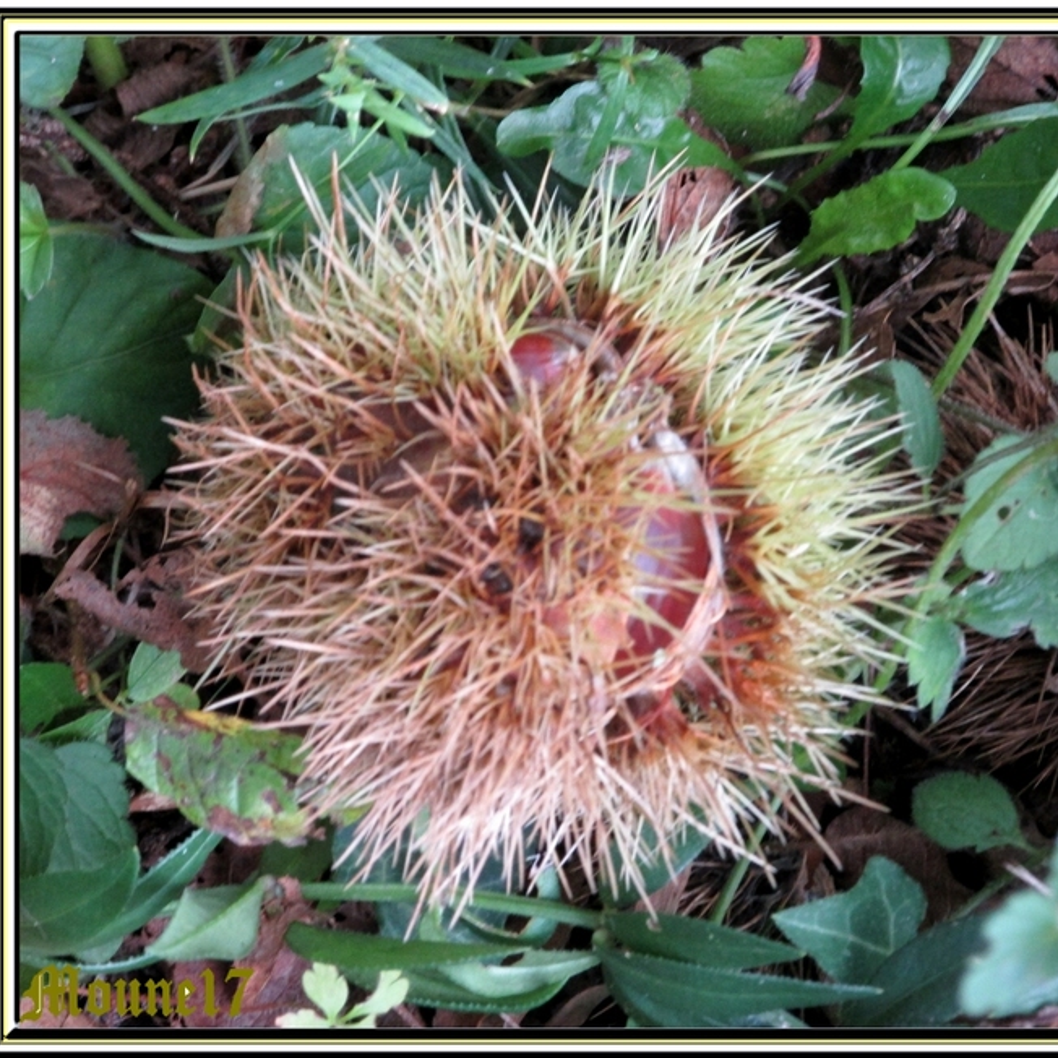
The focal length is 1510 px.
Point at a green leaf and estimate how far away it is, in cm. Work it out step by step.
Pixel: (708, 990)
Opposite edges: (607, 984), (877, 993)
Size in the image = √((877 − 607)² + (993 − 984)²) = 270 px
Actual size ≈ 3.2 cm
Depth = focal length × actual size ÷ size in the image = 1510 × 3.2 ÷ 270 = 17.9 cm
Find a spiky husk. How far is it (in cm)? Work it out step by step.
Pixel: (534, 533)
Opposite edges: (242, 292), (833, 766)
Size in the image = √((833 − 242)² + (766 − 292)²) = 758 px
Actual size ≈ 7.6 cm
Depth = focal length × actual size ÷ size in the image = 1510 × 7.6 ÷ 758 = 15.1 cm
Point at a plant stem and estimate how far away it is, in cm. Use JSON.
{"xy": [1039, 215], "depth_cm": 18.1}
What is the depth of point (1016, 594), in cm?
17.4
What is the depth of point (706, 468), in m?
0.151
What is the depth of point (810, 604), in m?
0.154
